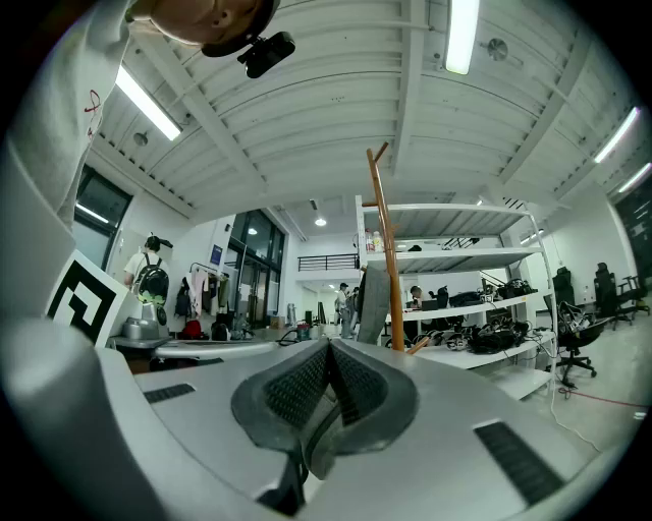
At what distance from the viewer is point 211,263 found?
2667 mm

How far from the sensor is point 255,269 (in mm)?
4127

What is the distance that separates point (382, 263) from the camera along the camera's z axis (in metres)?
1.165

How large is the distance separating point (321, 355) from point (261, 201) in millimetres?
2687

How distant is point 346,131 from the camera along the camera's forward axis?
1.495m

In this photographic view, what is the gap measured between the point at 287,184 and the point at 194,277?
88.87 inches

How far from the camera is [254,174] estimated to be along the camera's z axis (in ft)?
6.358

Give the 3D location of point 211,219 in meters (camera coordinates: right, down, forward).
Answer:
(-2.267, -0.798, 2.501)

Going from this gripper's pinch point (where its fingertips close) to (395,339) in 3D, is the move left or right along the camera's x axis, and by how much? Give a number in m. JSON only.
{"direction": "right", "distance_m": 0.185}

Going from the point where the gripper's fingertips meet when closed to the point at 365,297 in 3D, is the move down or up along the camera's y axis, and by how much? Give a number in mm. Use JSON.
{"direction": "down", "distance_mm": 39}

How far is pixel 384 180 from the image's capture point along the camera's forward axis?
6.753 ft

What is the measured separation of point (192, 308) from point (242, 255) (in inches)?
76.09

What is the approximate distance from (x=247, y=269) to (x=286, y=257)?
1619mm

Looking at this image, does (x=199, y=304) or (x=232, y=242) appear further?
(x=232, y=242)

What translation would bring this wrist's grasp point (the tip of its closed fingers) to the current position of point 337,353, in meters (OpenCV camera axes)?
(0.013, 0.010, -0.011)

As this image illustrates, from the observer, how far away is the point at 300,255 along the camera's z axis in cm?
576.1

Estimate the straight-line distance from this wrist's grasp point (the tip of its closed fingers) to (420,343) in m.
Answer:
0.400

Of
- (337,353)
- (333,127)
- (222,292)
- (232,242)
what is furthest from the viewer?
(232,242)

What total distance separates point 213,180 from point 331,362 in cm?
305.7

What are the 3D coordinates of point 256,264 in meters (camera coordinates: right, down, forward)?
(-2.093, 0.103, 4.197)

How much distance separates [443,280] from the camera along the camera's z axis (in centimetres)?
353.5

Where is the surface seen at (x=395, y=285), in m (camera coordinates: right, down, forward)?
(0.185, 0.069, 0.402)

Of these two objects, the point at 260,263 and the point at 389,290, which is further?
the point at 260,263

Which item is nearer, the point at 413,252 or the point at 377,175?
the point at 377,175

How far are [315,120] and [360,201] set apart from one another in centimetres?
116.4

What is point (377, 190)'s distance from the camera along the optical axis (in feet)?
1.679

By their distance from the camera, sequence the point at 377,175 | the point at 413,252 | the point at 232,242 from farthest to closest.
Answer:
the point at 232,242
the point at 413,252
the point at 377,175
